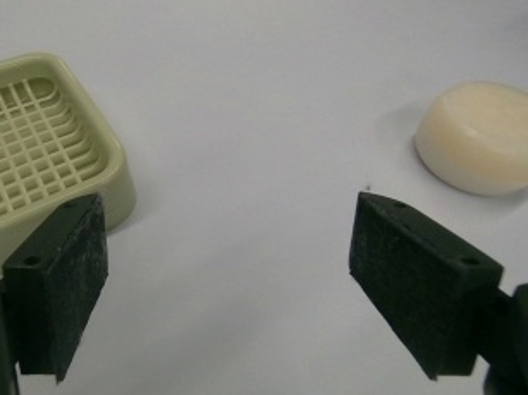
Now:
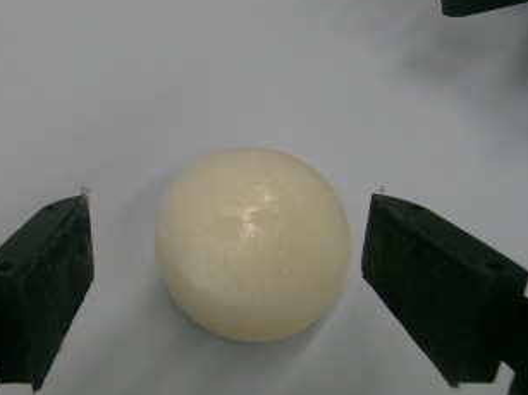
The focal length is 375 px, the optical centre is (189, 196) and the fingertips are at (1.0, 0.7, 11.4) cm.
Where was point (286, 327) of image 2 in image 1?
[525, 176]
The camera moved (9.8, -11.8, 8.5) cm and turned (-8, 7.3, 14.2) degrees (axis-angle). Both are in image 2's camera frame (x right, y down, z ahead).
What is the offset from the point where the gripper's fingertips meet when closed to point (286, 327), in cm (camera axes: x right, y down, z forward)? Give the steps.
Match in image 1: (525, 176)
Lens distortion: small
Corrected for the turn = (525, 176) rotated by (8, -7.3, -14.2) degrees = (436, 56)
Disparity in y = 56 - 327 = -271 px
Pixels from centre = 56 - 196 = -140 px
Depth = (focal length × move down - pixels from centre × move ahead) / disparity = (375 × (-11.8) - (-140) × 8.5) / (-271) = (-4425 - (-1190)) / (-271) = -3235 / (-271) = 11.9 cm
Right of the camera = (x - centre x) × depth / focal length = (286 - 189) × 11.9 / 375 = 3.1 cm
Down from the camera = (y - centre y) × depth / focal length = (327 - 196) × 11.9 / 375 = 4.2 cm
Offset = (right, down, depth) - fingertips = (3.1, 4.2, 11.9) - (1.0, 0.7, 11.4) = (2.1, 3.5, 0.5) cm
Would closing now pinch that exact spot? no
